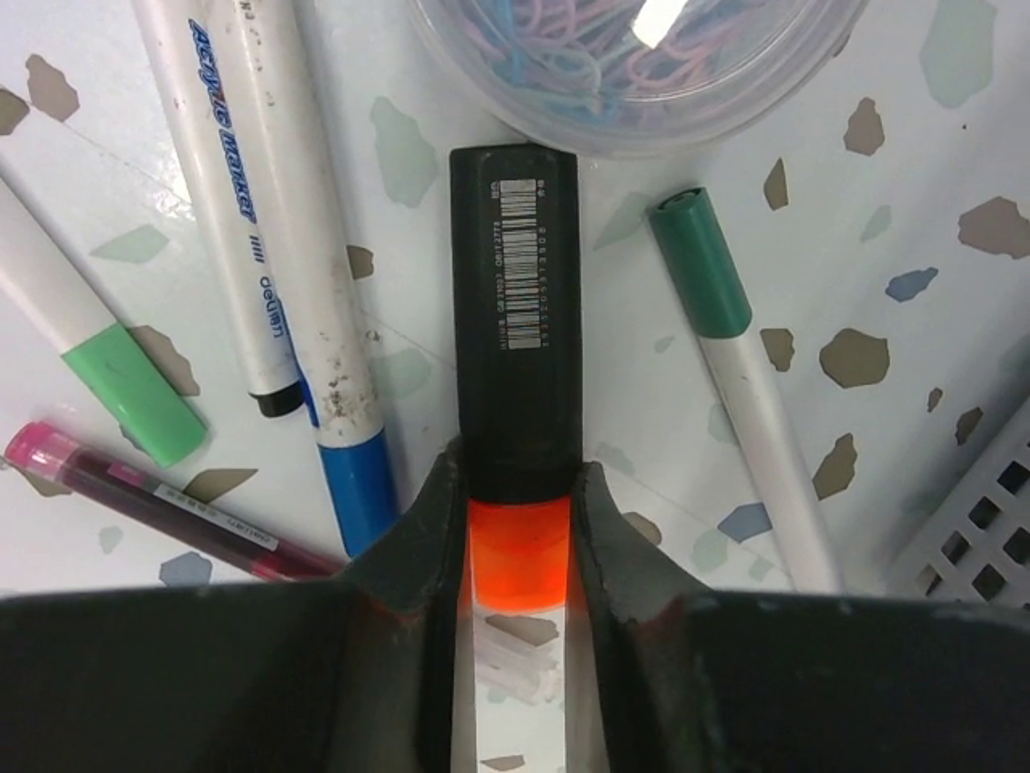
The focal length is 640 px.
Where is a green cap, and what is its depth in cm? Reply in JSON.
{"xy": [113, 366], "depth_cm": 12.5}
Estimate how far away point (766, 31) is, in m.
0.091
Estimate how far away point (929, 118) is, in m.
0.129
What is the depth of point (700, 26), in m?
0.089
